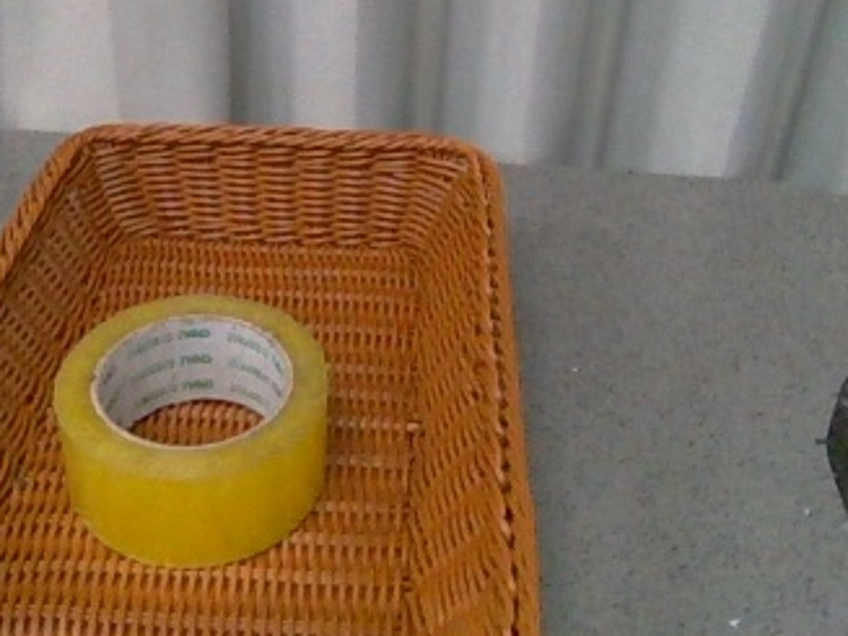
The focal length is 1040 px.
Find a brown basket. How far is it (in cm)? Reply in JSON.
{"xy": [382, 634], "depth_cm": 37.7}
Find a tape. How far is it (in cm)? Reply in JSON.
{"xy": [216, 504], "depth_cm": 38.3}
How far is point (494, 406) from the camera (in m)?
0.40
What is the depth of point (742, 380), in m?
0.51
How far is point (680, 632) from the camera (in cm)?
38.9
